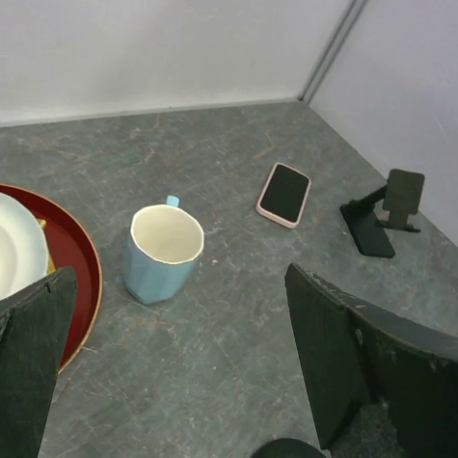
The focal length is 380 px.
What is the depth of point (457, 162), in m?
0.731
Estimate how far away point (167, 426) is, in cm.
39.2
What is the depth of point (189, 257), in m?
0.424
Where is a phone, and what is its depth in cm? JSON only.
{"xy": [282, 197], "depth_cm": 66.5}
